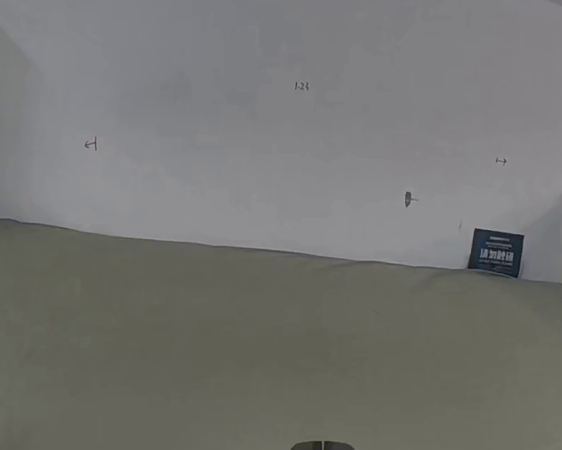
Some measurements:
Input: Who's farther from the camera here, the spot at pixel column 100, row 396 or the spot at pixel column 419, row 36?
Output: The spot at pixel column 419, row 36 is more distant.
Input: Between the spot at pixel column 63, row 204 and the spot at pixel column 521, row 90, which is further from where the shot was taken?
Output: The spot at pixel column 63, row 204 is deeper.
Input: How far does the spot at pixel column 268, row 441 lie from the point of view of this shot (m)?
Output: Depth: 0.353 m.
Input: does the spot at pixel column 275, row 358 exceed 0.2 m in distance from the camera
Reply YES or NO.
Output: YES
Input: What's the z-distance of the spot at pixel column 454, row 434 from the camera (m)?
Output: I'd estimate 0.364 m.
